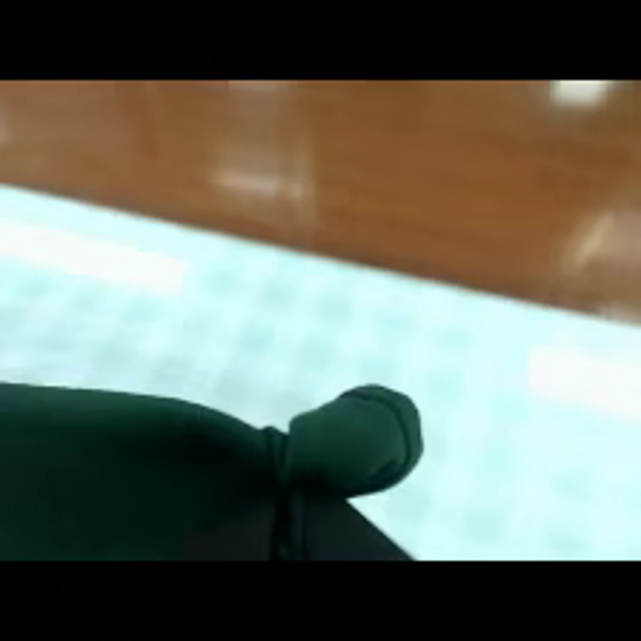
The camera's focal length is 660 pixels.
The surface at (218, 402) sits 29.9 inches from the camera.
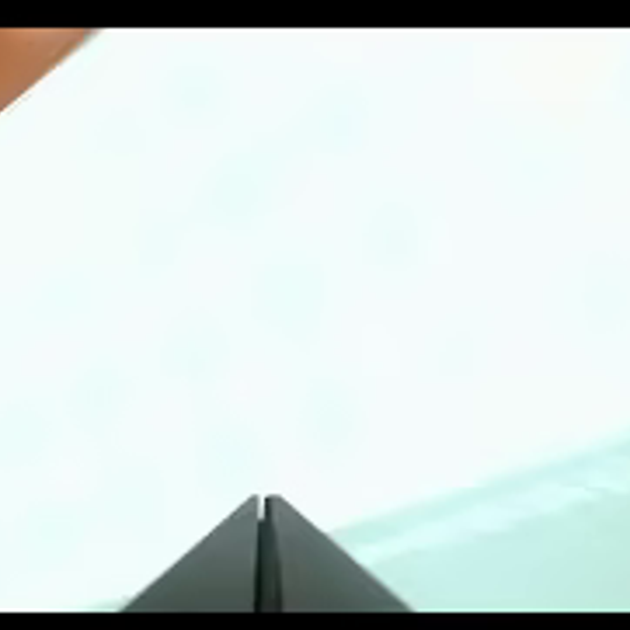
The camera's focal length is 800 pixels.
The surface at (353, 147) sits 19.2 inches from the camera.
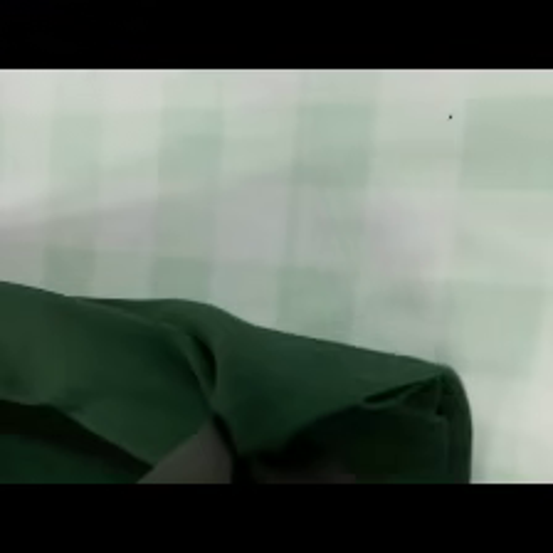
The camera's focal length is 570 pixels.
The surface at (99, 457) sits 11.6 inches from the camera.
